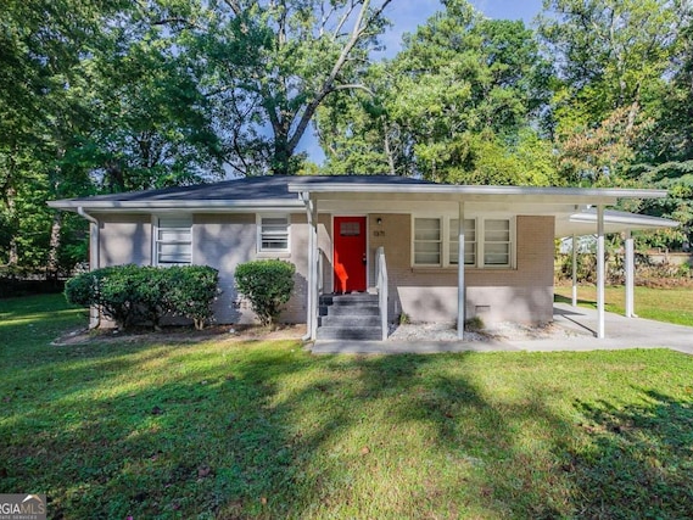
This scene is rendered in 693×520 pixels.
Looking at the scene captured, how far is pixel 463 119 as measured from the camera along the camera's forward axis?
66.9ft

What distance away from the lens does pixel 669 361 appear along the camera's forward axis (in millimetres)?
5091

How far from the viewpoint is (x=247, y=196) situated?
8.22 meters

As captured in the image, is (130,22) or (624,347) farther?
(130,22)

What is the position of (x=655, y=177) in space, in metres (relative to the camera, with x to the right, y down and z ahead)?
(18.28, -4.88, 19.37)

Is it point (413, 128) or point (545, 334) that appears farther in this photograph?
point (413, 128)

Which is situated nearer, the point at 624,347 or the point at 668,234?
the point at 624,347

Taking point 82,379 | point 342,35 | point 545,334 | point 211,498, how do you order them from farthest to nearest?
point 342,35
point 545,334
point 82,379
point 211,498

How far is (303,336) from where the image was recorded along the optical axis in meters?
6.80

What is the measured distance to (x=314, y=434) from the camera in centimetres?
320

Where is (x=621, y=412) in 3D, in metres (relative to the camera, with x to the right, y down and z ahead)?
(2.93, 1.62, 3.51)

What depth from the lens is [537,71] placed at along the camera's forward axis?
941 inches

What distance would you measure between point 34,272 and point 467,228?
20.6 metres

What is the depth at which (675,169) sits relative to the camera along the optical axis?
19389 millimetres

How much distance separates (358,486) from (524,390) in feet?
8.69

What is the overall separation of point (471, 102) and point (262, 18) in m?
14.3

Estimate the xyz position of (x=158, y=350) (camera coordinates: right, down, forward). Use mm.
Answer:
(-3349, 1618, 6206)

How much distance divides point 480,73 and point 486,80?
771mm

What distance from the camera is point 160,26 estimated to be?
17287mm

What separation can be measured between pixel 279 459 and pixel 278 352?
3.19m

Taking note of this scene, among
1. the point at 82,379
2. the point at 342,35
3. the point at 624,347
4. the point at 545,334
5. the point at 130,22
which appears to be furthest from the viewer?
the point at 342,35

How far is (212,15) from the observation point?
1765 centimetres

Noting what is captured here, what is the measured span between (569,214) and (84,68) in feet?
58.0
